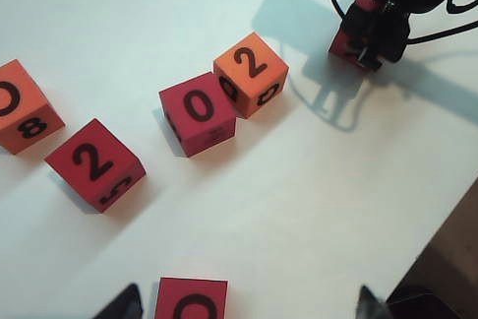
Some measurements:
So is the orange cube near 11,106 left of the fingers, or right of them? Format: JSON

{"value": "left"}

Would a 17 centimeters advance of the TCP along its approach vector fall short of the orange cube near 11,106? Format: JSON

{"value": true}

